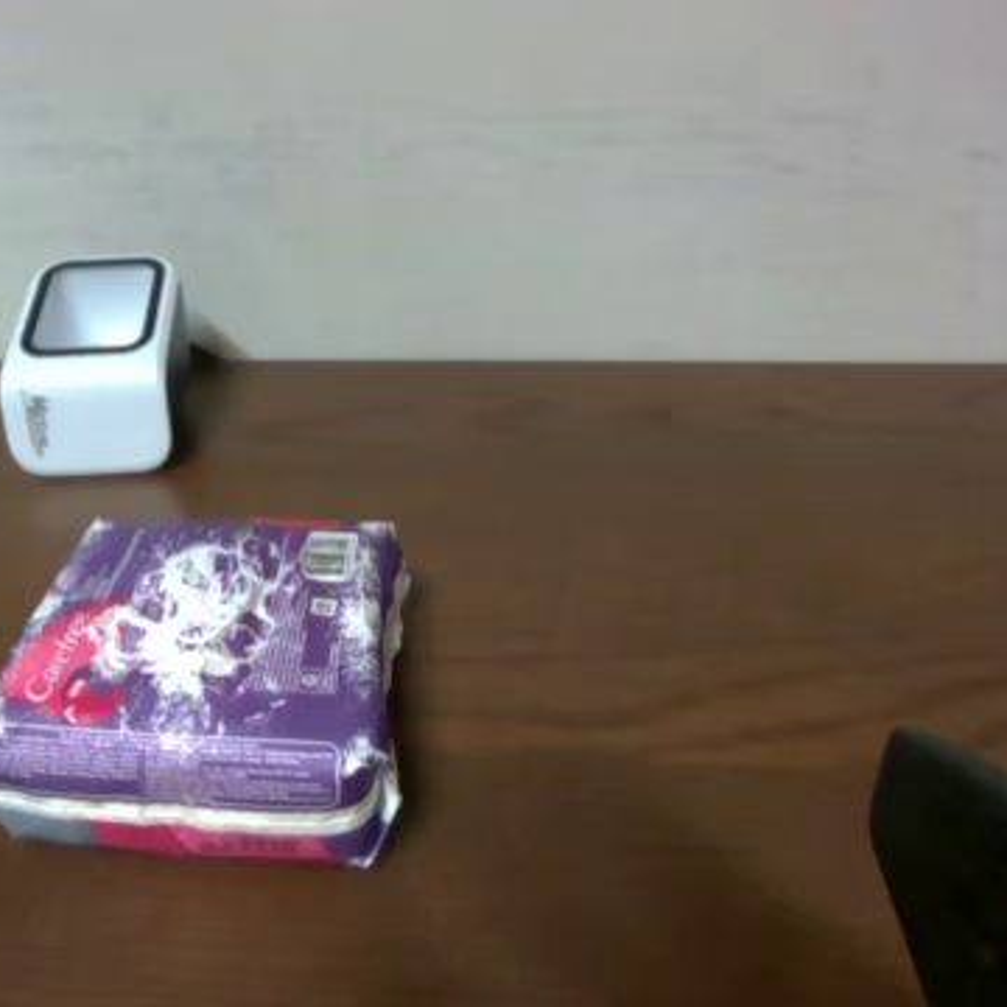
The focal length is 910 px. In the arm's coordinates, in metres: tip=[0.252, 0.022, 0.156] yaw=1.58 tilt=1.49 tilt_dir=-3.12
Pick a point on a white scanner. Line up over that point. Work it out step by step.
White scanner: pixel (96, 353)
Going straight down, the gripper lands: below the picture
Offset right in the picture ≈ -0.160 m
Offset up in the picture ≈ 0.374 m
Picture right, in the arm's axes = (cos(yaw), sin(yaw)) = (cos(1.58), sin(1.58)) = (-0.009, 1.000)
Picture up, in the arm's axes = (-sin(yaw), cos(yaw)) = (-1.000, -0.009)
Move = offset right · picture right + offset up · picture up = -0.160 · (-0.009, 1.000) + 0.374 · (-1.000, -0.009) = (-0.373, -0.163) m
New position = tip + move = (0.252, 0.022) + (-0.373, -0.163) = (-0.121, -0.141) m
Distance to move = √((-0.373)² + (-0.163)²) = 0.407 m
Lined up before moving (within 0.02 m)? 0.407 ≥ 0.02, so no
